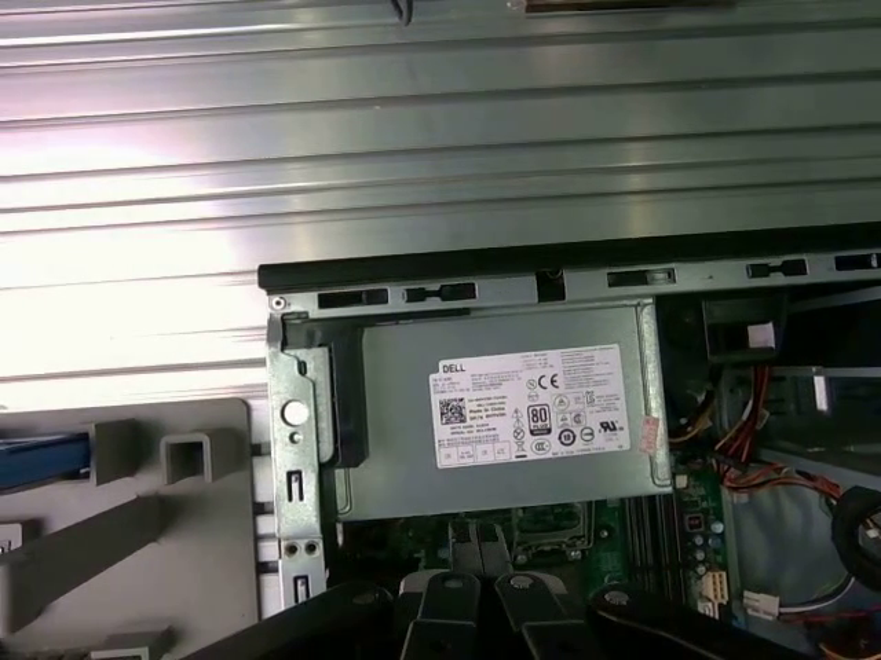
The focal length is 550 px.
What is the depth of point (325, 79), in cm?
38.6
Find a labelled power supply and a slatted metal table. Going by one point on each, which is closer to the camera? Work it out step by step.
Labelled power supply: at (496, 411), depth ≈ 21.6 cm
Slatted metal table: at (413, 136), depth ≈ 38.4 cm
Depths: 21.6 < 38.4
Answer: labelled power supply
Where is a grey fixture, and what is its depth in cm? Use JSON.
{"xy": [165, 550], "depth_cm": 35.9}
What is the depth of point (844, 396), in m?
0.363
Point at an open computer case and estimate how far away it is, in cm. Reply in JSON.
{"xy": [413, 275], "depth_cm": 20.8}
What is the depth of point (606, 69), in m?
0.390
